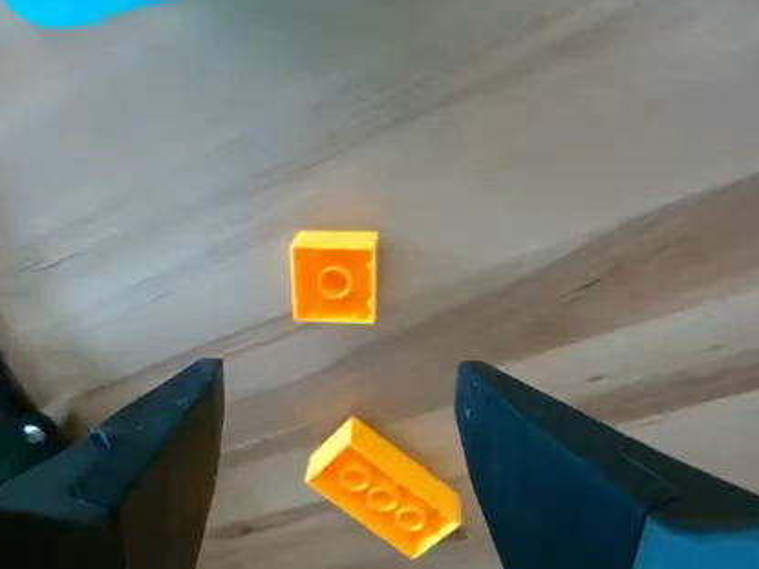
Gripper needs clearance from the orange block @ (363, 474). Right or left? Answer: Left.
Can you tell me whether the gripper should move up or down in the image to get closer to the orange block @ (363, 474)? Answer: Down.
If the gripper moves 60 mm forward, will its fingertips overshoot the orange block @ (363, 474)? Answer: No.
